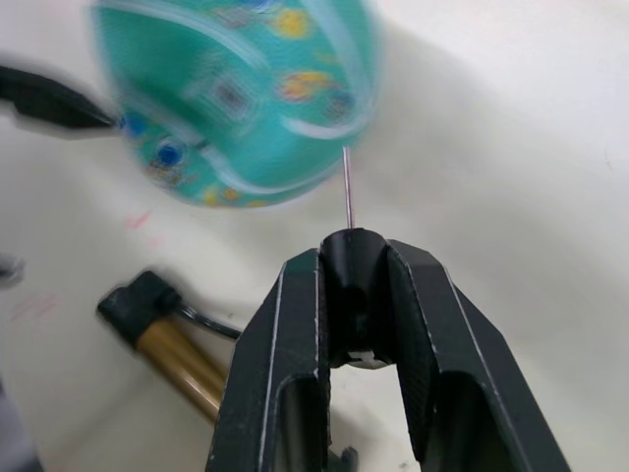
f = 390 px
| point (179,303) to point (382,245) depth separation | 156 millimeters. |
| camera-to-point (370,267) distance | 86 millimeters. |
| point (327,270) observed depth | 88 millimeters. |
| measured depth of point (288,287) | 75 millimeters. |
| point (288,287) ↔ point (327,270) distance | 15 millimeters. |
